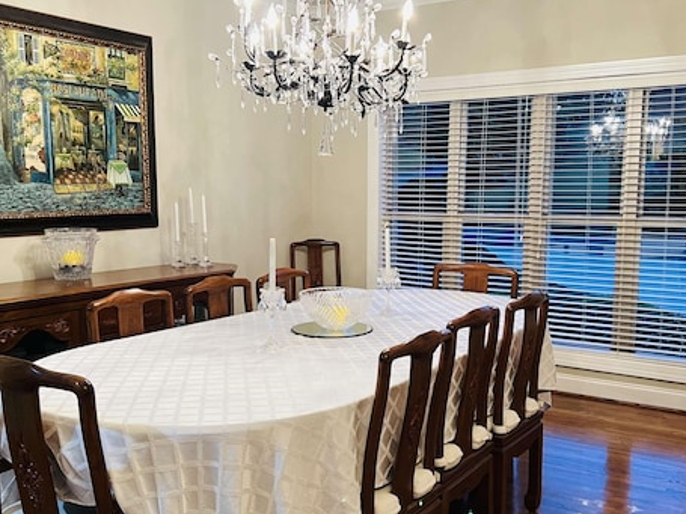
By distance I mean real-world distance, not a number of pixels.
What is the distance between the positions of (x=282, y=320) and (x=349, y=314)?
39 cm

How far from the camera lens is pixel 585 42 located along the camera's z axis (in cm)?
459

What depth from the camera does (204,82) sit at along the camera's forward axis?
4.72 metres

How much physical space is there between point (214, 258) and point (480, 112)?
2.18 meters

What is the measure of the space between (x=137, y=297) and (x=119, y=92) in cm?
173

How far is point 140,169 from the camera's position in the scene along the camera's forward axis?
430cm

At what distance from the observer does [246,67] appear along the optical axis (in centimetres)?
289

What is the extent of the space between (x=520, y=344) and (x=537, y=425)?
0.38 m

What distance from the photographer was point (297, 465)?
180cm

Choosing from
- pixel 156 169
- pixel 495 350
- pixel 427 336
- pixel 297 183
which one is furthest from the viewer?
pixel 297 183

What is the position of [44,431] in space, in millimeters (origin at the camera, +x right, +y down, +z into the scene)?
(-760, 446, 1790)

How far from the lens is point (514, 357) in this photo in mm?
3021

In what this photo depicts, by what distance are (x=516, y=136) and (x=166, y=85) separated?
2406mm

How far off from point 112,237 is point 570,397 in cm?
321

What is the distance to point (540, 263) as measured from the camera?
4929mm

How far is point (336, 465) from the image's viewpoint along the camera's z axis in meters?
1.90

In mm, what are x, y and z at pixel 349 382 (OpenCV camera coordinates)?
(19, 388, 2151)

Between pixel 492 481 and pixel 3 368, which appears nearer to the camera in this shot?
pixel 3 368

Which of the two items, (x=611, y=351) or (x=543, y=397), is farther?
(x=611, y=351)

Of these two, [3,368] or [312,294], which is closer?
[3,368]

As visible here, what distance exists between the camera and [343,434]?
1921 millimetres

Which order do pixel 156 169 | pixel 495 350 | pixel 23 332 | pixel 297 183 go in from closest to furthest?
pixel 495 350 → pixel 23 332 → pixel 156 169 → pixel 297 183

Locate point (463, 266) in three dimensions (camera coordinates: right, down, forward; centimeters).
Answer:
(72, 5, 411)
